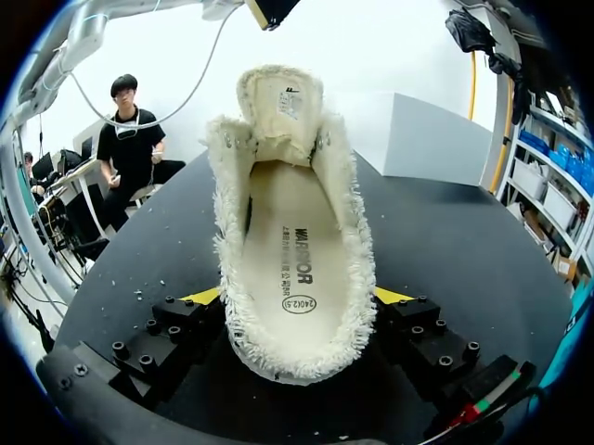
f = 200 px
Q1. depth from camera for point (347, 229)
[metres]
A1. 0.096

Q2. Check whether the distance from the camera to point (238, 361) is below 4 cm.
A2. No.

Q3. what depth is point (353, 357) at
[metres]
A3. 0.064

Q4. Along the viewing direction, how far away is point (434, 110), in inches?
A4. 9.0

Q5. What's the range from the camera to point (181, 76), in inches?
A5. 39.9

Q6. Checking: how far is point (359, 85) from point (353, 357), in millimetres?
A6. 1362

